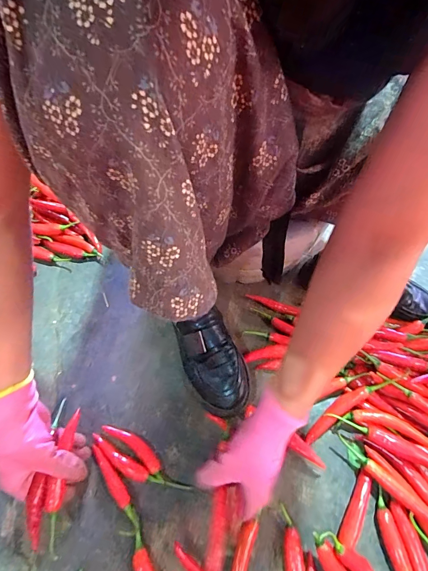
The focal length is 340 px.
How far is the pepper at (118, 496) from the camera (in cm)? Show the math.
Edge pixels: (94, 444), (142, 546)
Physical size ≈ 14.1 cm
Size in pixels = √((142 - 94)² + (546 - 444)²) = 113 px
Distance from the camera = focal length · physical size / size in pixels = 340 · 14.1 / 113 = 42.4 cm
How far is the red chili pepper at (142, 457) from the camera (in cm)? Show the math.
Edge pixels: (101, 426), (192, 489)
Physical size ≈ 14.5 cm
Size in pixels = √((192 - 101)² + (489 - 426)²) = 111 px
Distance from the camera = focal length · physical size / size in pixels = 340 · 14.5 / 111 = 44.4 cm
